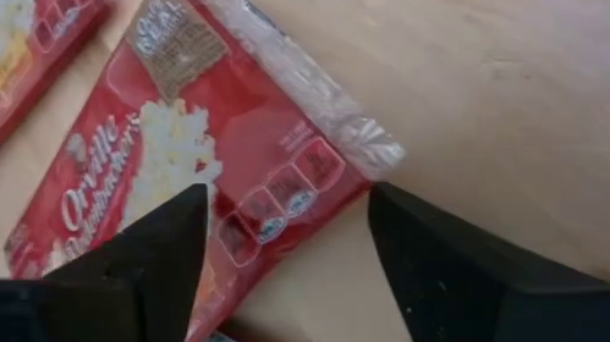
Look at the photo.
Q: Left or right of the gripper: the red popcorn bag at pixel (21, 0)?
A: Left.
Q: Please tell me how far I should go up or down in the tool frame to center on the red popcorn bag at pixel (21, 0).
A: Up: 4.8 cm.
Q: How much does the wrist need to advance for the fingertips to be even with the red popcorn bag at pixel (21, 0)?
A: 9.0 cm.
